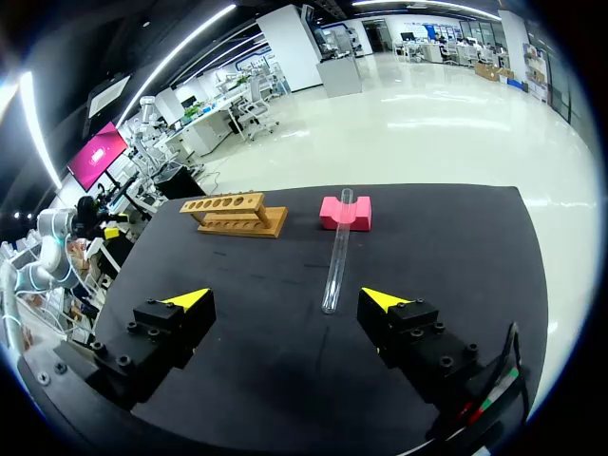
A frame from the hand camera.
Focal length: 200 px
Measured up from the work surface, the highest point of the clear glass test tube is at 1.3 inches.
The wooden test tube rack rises 3.2 inches from the work surface.
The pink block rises 1.5 inches from the work surface.
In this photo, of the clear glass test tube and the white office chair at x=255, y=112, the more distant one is the white office chair.
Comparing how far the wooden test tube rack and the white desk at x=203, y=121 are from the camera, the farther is the white desk.
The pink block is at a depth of 11.5 inches.
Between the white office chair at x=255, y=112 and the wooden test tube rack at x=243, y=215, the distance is 114.9 inches.
